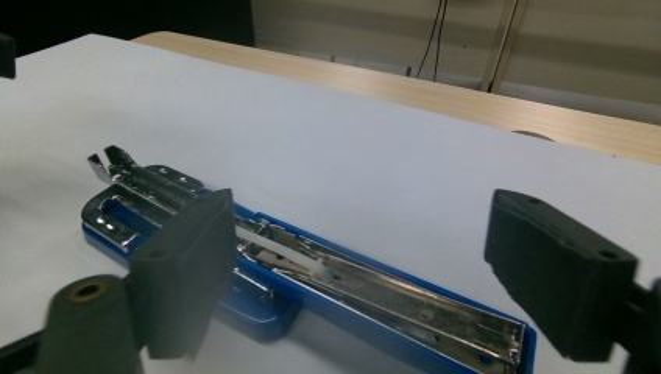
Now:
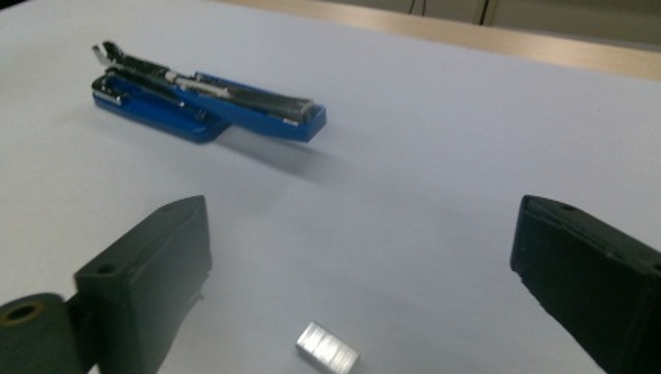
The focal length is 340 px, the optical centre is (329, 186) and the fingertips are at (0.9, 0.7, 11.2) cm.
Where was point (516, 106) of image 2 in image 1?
out of view
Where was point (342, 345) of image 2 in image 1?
out of view
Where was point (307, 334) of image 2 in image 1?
out of view
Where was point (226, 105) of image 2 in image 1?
[325, 298]
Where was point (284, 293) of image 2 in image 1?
out of view
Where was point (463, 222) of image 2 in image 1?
out of view
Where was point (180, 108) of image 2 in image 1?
[236, 276]
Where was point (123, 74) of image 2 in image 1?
[133, 199]
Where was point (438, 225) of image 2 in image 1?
out of view
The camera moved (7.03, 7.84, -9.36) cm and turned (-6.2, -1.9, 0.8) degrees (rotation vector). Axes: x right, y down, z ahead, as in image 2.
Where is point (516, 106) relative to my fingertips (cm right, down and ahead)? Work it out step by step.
In image 1: out of view, so can't triangulate
Estimated depth ≈ 24.4 cm
Right of the camera = (x − centre x) × depth ÷ focal length = (516 − 329) × 24.4 ÷ 340 = 13.4 cm
Down from the camera = (y − centre y) × depth ÷ focal length = (106 − 186) × 24.4 ÷ 340 = -5.7 cm
Offset = (right, down, depth) − fingertips = (13.4, -5.7, 24.4) − (0.9, 0.7, 11.2) = (12.5, -6.4, 13.2) cm
Between the fingers? no
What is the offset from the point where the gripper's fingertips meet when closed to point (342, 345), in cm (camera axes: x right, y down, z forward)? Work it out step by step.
In image 1: out of view, so can't triangulate
Estimated depth ≈ 13.9 cm
Right of the camera = (x − centre x) × depth ÷ focal length = (342 − 329) × 13.9 ÷ 340 = 0.5 cm
Down from the camera = (y − centre y) × depth ÷ focal length = (345 − 186) × 13.9 ÷ 340 = 6.5 cm
Offset = (right, down, depth) − fingertips = (0.5, 6.5, 13.9) − (0.9, 0.7, 11.2) = (-0.4, 5.8, 2.7) cm
Between the fingers? no
